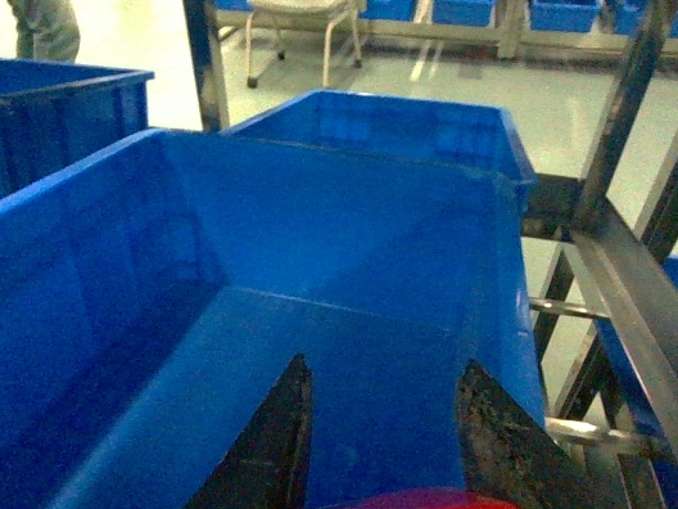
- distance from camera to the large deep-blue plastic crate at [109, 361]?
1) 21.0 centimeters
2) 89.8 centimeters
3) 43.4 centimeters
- 3
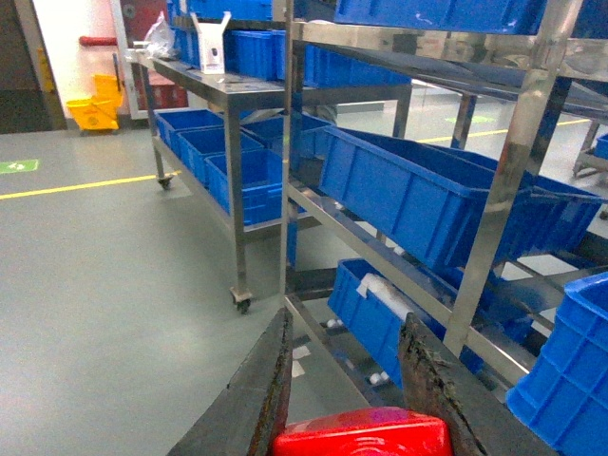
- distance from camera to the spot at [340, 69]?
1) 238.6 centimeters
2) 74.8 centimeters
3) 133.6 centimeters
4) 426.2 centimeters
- 3
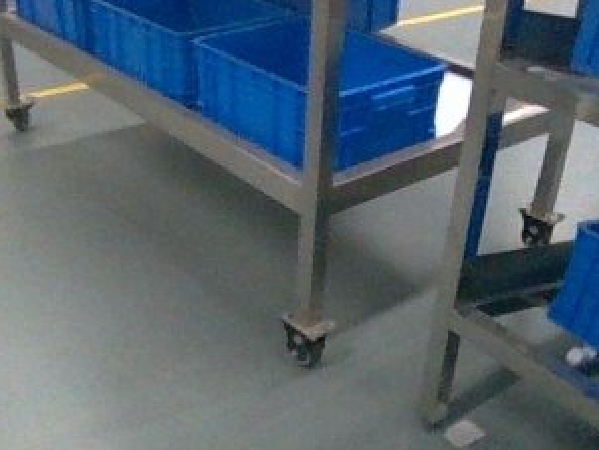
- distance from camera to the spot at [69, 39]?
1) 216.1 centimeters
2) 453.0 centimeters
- 1
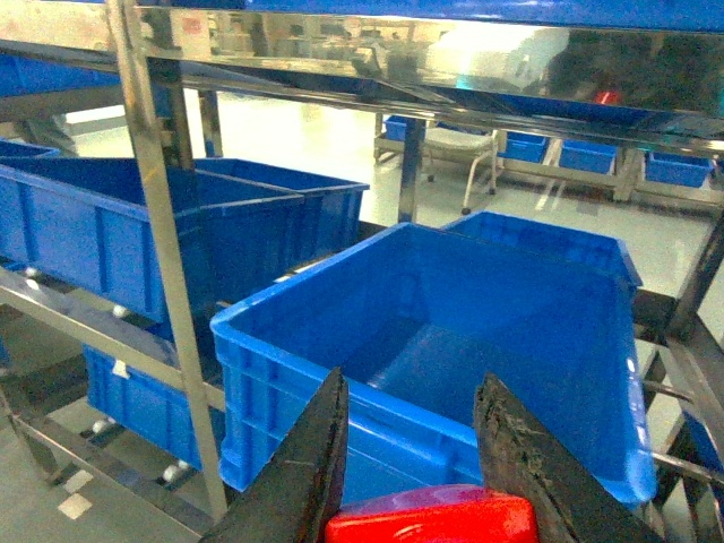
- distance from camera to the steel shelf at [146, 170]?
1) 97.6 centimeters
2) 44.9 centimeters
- 2
